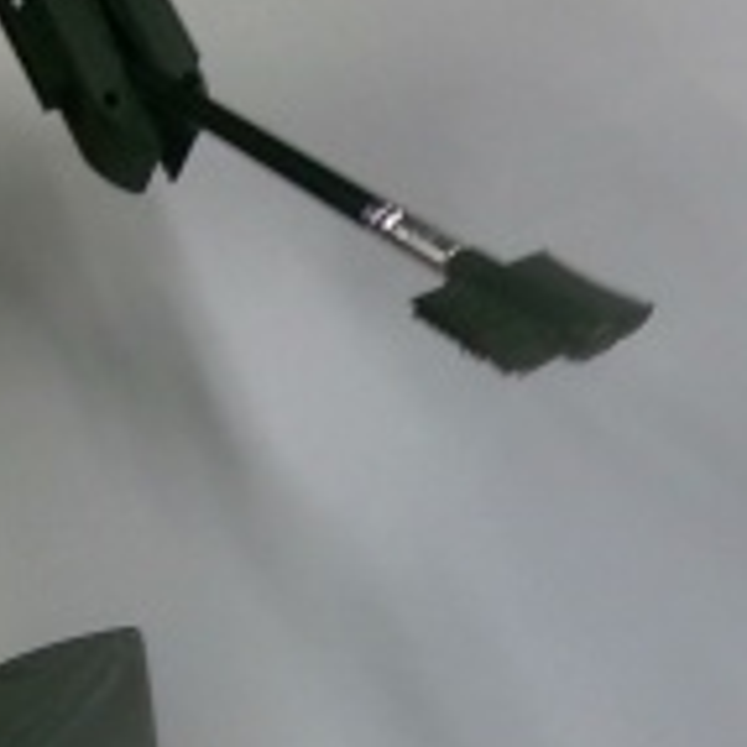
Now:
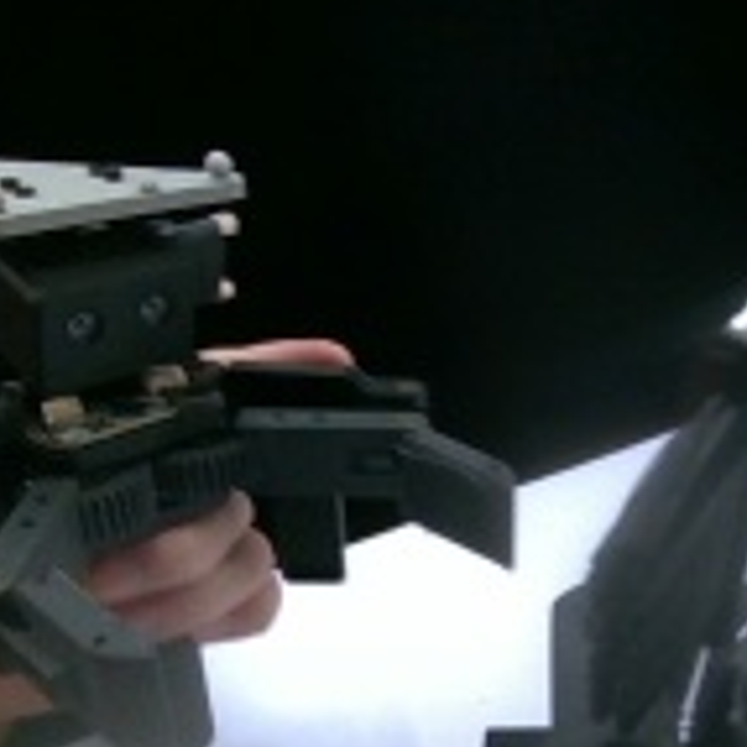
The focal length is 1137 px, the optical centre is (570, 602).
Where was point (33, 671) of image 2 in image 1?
out of view
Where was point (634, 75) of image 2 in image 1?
out of view
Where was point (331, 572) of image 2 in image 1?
out of view
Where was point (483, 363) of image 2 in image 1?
out of view
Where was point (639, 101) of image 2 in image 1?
out of view
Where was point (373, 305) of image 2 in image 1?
out of view
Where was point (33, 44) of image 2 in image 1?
out of view
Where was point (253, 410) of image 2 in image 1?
out of view
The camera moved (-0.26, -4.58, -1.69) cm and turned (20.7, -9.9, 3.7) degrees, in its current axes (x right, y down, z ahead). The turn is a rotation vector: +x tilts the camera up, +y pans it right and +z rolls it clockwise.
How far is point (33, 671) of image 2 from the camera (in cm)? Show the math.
Match in image 1: out of view, so can't triangulate
Depth by eye: about 21.5 cm
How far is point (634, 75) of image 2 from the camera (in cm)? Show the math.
Match in image 1: out of view, so can't triangulate
Depth by eye: about 85.6 cm
